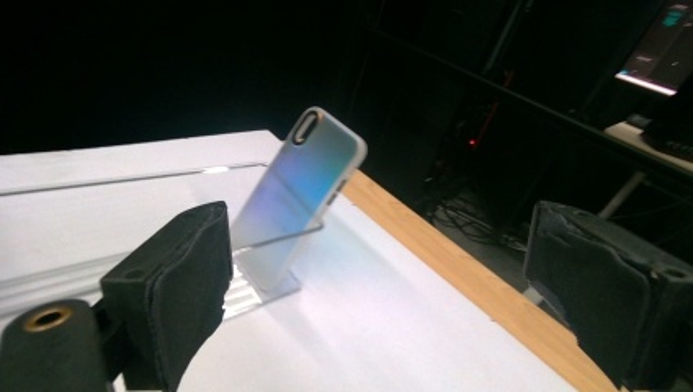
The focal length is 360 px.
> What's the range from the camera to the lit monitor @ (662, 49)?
116.6 centimeters
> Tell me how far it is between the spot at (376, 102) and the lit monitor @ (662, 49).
97.8 centimeters
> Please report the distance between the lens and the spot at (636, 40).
113.3 centimeters
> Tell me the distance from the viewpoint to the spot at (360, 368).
26.7 centimeters
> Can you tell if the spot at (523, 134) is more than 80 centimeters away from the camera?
yes
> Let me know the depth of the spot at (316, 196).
27.5 centimeters
